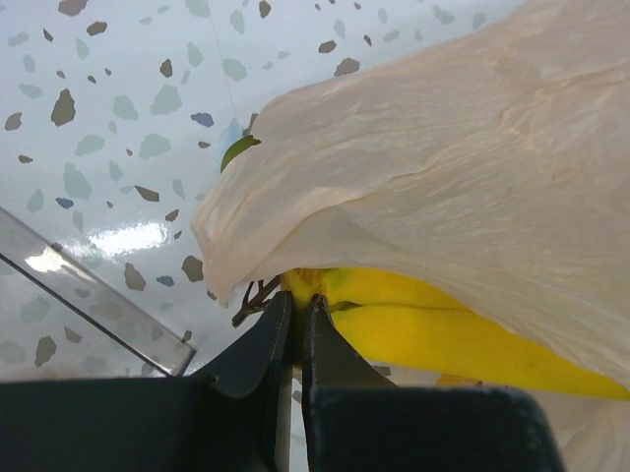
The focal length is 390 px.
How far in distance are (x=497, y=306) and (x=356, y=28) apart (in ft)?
0.73

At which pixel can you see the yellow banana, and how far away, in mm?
(443, 334), 197 mm

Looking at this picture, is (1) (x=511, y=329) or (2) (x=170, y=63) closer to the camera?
(1) (x=511, y=329)

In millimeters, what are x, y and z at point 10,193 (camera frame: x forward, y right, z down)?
(253, -207, -31)

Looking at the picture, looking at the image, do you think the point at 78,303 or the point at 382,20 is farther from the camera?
the point at 382,20

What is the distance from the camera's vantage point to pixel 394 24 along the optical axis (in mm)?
288

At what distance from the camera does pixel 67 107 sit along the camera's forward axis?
0.26m

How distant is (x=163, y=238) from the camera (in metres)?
0.27

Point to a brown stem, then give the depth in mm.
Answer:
(251, 300), 273 mm

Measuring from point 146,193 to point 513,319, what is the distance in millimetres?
241

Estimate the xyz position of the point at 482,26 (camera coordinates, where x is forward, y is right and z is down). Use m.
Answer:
(0.298, 0.127, -0.167)

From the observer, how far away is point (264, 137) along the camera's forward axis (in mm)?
262

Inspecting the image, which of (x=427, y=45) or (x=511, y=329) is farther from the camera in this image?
(x=427, y=45)

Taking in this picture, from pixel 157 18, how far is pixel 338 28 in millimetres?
128

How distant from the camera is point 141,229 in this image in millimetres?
264

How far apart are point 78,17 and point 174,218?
5.95 inches

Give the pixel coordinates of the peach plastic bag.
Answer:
(443, 147)

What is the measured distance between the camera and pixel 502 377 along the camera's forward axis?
196 millimetres

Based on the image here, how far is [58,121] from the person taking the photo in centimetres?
25.7

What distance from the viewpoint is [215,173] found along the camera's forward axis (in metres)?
0.27
